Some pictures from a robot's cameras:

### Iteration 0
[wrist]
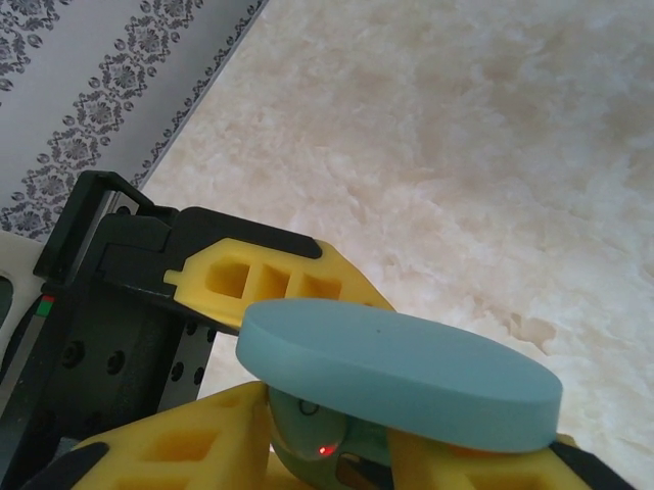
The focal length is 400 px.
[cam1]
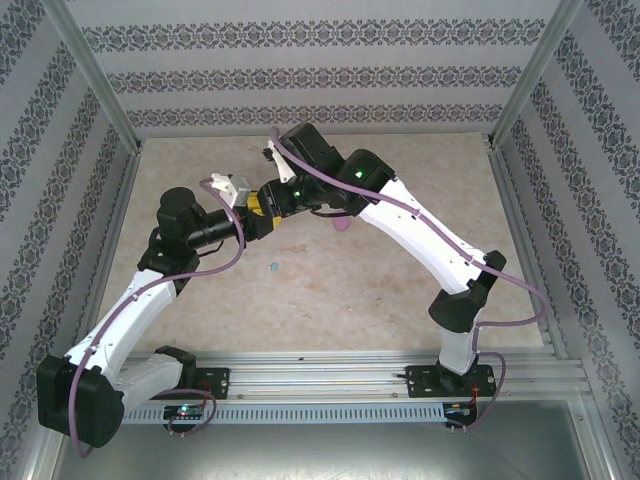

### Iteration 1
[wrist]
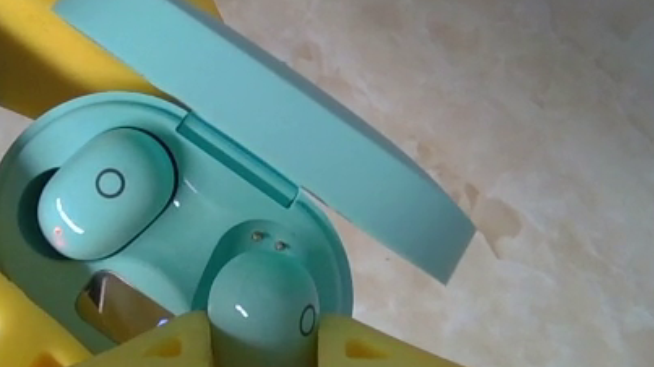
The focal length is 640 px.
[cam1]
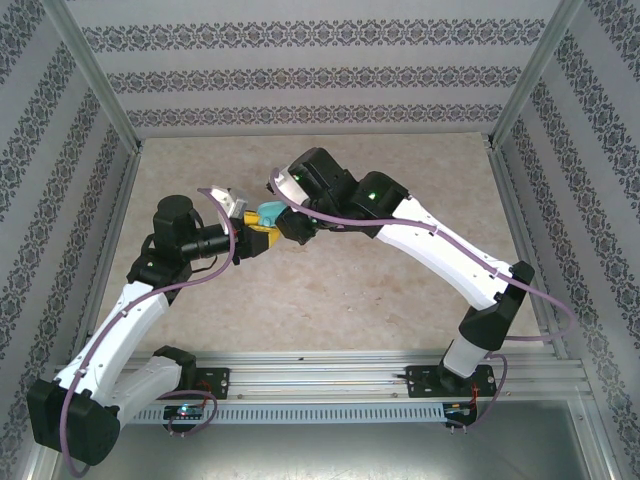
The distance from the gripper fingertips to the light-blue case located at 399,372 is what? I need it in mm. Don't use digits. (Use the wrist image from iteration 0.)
Forty millimetres

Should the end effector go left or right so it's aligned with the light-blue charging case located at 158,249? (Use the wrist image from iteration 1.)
Left

